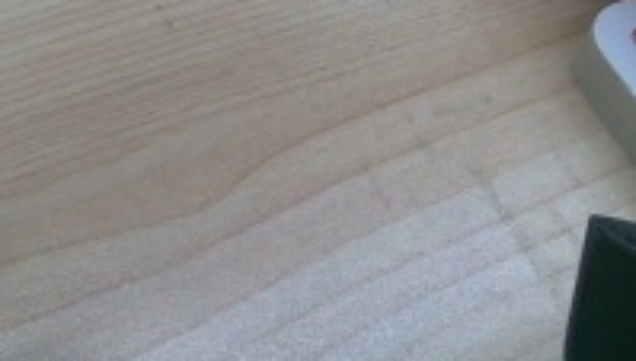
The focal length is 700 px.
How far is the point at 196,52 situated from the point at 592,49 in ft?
0.254

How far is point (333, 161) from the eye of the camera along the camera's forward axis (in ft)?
0.450

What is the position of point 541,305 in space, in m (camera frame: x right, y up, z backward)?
(0.037, -0.021, -0.127)

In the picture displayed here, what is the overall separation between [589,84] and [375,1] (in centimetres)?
4.6

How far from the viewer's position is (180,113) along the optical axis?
0.455 ft

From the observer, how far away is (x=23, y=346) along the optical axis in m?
0.112

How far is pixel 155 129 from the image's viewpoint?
5.37 inches

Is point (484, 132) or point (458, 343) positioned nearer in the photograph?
point (458, 343)

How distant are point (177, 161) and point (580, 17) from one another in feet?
0.302

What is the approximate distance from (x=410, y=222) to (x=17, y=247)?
73 mm

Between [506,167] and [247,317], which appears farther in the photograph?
[506,167]

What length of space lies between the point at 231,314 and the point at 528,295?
0.168 ft

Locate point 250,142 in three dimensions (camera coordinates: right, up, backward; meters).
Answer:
(-0.014, 0.007, -0.137)

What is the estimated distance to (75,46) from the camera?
0.475ft

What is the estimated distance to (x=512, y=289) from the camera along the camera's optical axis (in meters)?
0.128

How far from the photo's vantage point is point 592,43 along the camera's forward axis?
0.477 ft

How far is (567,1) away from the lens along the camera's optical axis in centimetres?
16.4

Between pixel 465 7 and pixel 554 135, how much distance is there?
3.5 cm

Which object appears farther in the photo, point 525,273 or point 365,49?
point 365,49

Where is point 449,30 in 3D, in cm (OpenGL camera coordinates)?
(2.7, 3.2, -15.7)

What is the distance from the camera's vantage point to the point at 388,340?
120mm
